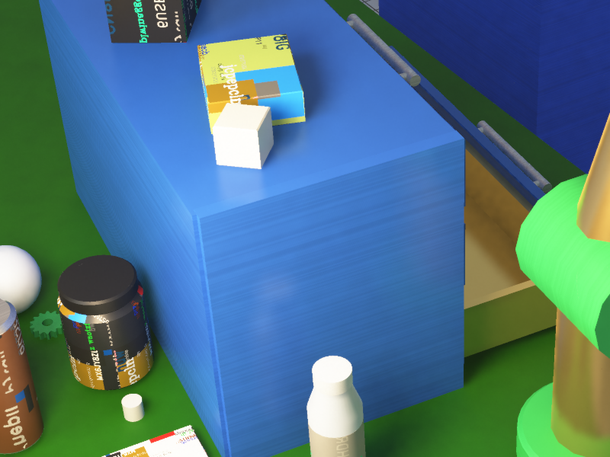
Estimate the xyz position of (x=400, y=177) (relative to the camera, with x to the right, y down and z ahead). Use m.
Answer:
(0.072, -0.038, 1.065)

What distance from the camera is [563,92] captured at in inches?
97.60

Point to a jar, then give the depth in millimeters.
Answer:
[105, 322], 1195 millimeters

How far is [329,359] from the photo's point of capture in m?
1.075

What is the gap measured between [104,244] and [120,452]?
1.008ft

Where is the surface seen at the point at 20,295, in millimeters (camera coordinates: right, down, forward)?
(-262, 62, 1305)

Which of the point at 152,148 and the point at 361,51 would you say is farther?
the point at 361,51

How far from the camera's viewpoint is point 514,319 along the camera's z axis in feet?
4.046

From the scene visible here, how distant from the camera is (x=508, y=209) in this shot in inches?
52.99

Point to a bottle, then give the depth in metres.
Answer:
(335, 411), 1.068 metres

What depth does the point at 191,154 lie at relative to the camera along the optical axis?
1.077m

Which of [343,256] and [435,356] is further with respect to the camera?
[435,356]

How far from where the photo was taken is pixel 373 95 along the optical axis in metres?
1.128

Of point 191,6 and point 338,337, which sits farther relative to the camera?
point 191,6

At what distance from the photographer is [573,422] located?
1086 mm

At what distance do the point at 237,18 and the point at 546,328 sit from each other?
1.282 ft

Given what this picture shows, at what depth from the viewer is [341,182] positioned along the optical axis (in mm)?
1044

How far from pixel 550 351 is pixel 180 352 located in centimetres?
32.5

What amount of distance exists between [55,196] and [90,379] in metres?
0.316
